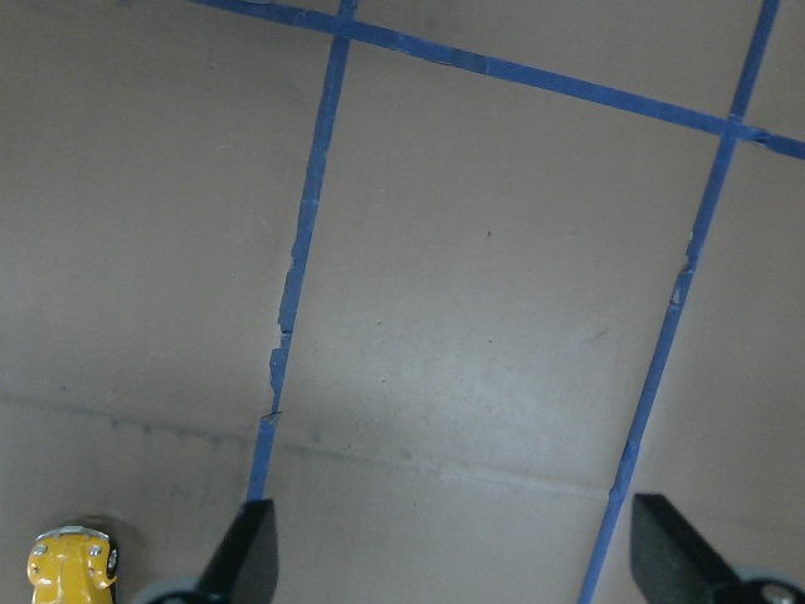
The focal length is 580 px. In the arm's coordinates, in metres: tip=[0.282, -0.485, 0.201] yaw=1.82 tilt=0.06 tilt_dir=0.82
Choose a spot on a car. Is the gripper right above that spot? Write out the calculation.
Car: pixel (71, 559)
Going straight down, the gripper lands at: (414, 347)
Gap right in the image ≈ -0.212 m
Gap up in the image ≈ -0.120 m
Image right, in the arm's axes = (cos(yaw), sin(yaw)) = (cos(1.82), sin(1.82)) = (-0.247, 0.969)
Image up, in the arm's axes = (-sin(yaw), cos(yaw)) = (-0.969, -0.247)
Move = gap right × image right + gap up × image up = -0.212 × (-0.247, 0.969) + (-0.120) × (-0.969, -0.247) = (0.169, -0.176) m
New position = tip + move = (0.282, -0.485) + (0.169, -0.176) = (0.451, -0.661) m
Distance to move = √(0.169² + (-0.176)²) = 0.244 m
Lined up (within 0.02 m)? 0.244 ≥ 0.02, so no
